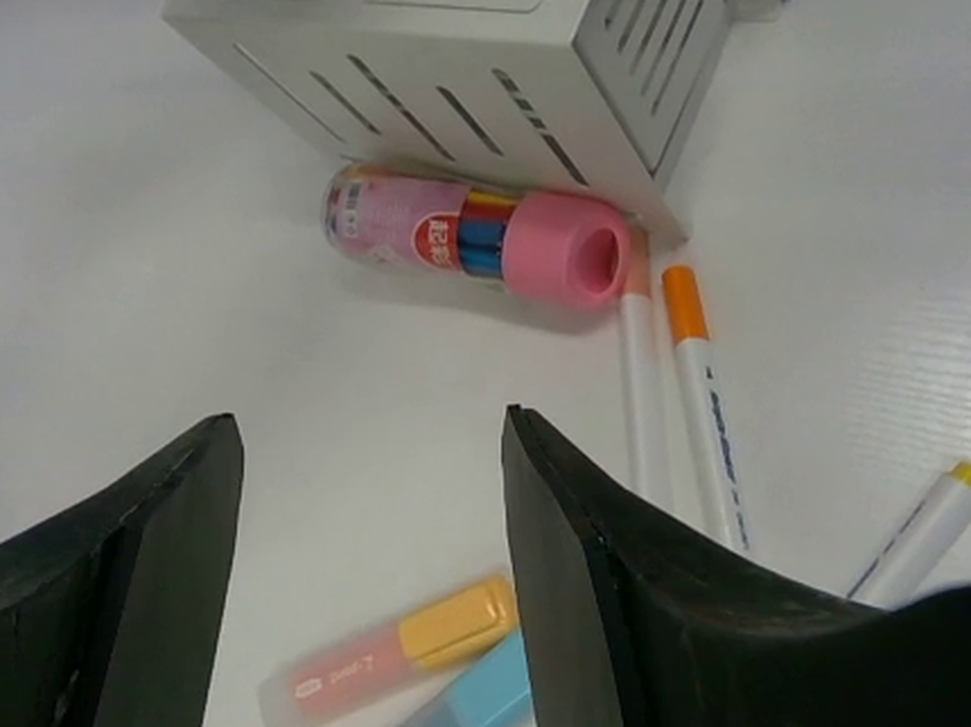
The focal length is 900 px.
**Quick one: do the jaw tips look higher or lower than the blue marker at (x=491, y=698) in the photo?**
Higher

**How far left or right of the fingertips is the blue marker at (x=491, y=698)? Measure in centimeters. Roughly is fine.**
Right by 4 centimeters

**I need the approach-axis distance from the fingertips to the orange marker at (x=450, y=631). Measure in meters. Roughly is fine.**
~0.04 meters

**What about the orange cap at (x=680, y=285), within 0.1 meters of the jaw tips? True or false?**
False

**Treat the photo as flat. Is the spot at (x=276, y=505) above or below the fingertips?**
Below

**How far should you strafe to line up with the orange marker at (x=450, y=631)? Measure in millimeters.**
Right by 23 millimeters

